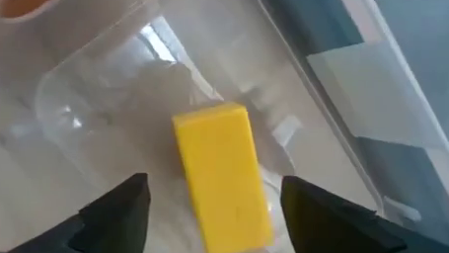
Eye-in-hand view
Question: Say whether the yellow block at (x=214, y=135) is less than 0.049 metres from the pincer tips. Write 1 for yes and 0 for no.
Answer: 1

